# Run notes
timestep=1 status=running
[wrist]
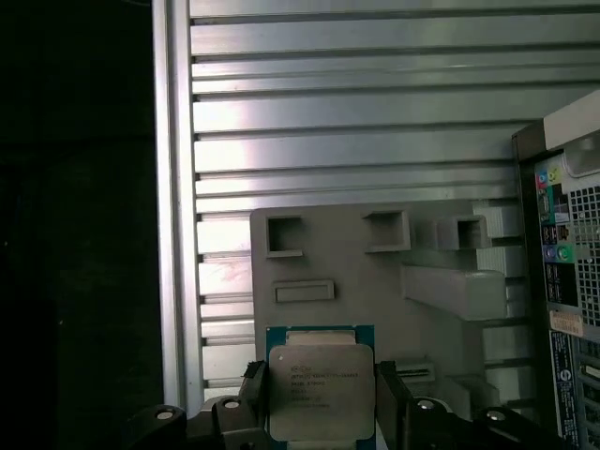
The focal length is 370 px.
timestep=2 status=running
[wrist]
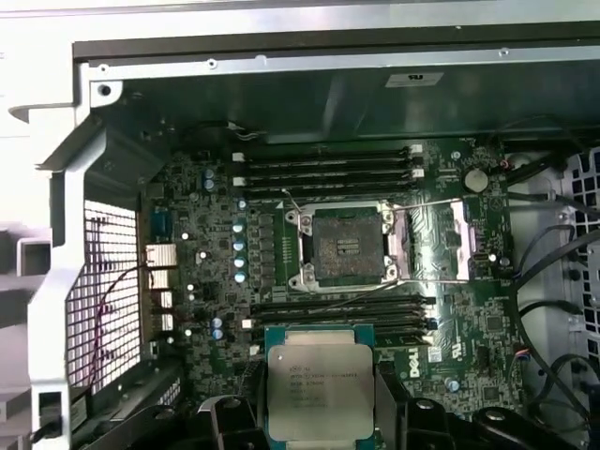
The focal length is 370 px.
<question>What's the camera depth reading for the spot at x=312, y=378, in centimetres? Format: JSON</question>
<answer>{"answer_cm": 15.0}</answer>
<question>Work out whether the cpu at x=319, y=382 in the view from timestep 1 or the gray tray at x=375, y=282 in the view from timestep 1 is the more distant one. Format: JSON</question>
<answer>{"answer": "gray tray"}</answer>
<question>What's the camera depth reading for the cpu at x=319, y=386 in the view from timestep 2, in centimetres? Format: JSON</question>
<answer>{"answer_cm": 15.0}</answer>
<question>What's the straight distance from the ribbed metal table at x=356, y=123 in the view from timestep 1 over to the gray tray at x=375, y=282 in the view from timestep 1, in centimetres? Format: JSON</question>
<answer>{"answer_cm": 15.8}</answer>
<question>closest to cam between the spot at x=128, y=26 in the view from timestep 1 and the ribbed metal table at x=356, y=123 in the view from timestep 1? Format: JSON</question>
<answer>{"answer": "ribbed metal table at x=356, y=123 in the view from timestep 1"}</answer>
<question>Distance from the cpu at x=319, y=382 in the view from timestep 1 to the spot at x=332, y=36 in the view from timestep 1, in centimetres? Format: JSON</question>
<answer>{"answer_cm": 34.3}</answer>
